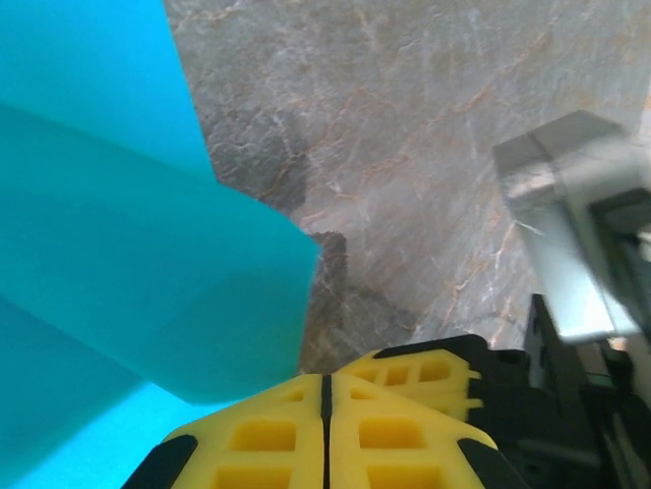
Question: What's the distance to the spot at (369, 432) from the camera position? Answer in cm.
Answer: 7 cm

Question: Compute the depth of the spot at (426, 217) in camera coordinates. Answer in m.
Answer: 0.17 m

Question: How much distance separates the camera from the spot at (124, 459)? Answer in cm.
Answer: 10 cm

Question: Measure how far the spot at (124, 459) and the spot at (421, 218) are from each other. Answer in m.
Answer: 0.13 m

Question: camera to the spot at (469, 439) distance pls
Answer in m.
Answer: 0.06 m

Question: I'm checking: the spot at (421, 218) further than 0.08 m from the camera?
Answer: yes

